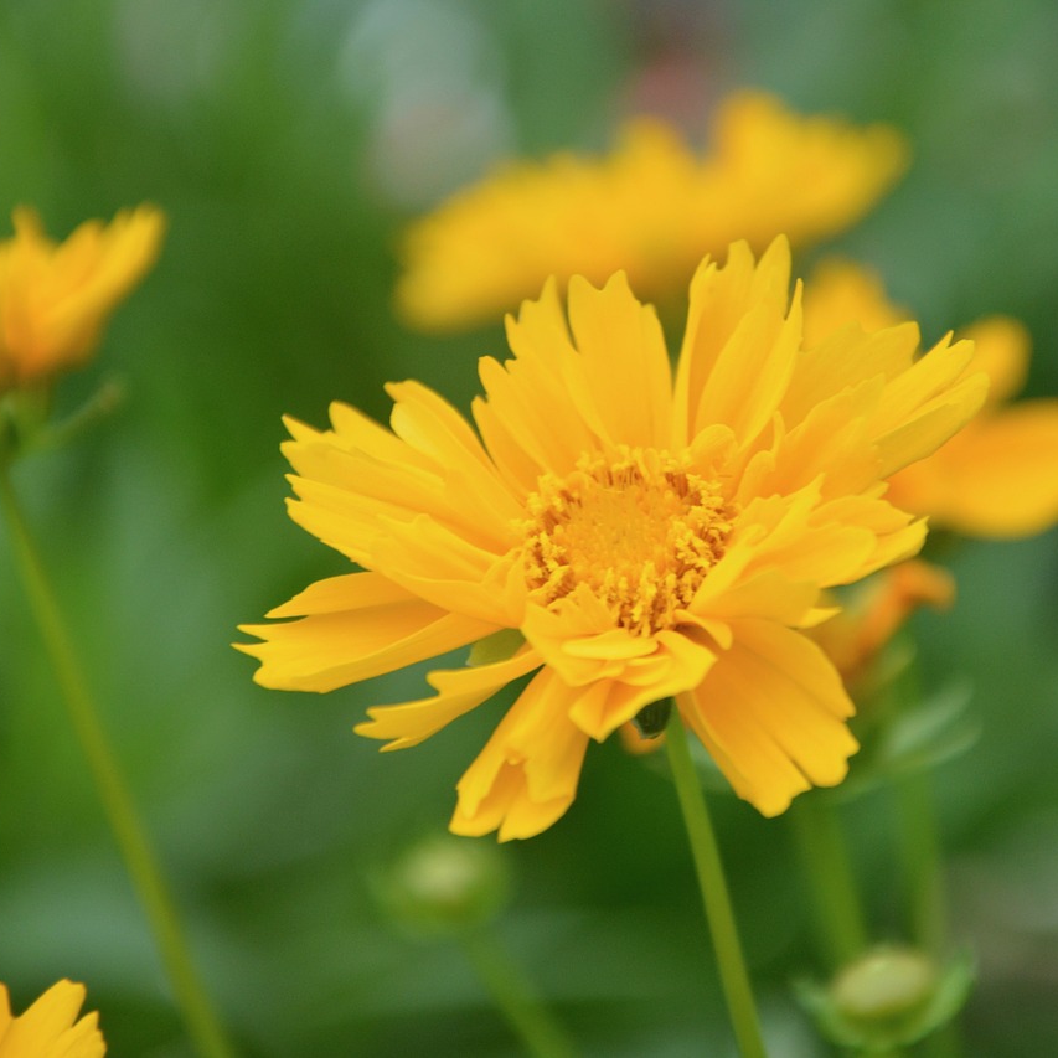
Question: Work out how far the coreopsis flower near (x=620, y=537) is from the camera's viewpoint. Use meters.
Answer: 0.157 m.

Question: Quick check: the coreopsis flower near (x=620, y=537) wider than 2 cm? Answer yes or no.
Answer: yes

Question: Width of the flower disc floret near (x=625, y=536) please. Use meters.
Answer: Roughly 0.013 m.

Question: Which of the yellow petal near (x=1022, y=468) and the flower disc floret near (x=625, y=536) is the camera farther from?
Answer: The yellow petal is farther.

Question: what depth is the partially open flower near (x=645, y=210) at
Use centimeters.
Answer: Close to 25.0 cm.

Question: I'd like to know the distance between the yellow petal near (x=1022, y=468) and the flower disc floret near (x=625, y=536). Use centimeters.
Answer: That's roughly 6.4 cm.

